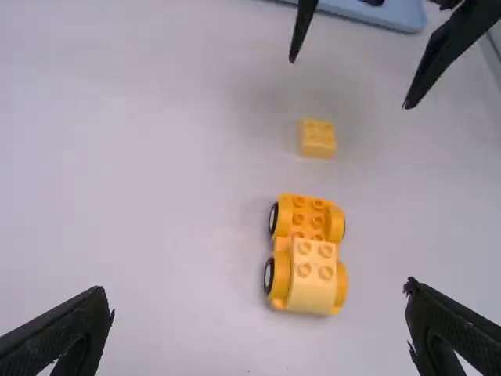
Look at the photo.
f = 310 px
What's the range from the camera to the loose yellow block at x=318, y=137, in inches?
roughly 12.2 inches
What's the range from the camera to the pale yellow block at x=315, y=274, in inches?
roughly 8.5 inches
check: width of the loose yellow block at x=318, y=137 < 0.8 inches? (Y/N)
N
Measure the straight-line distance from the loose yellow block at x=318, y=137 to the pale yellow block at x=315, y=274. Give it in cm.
roughly 14.8 centimetres
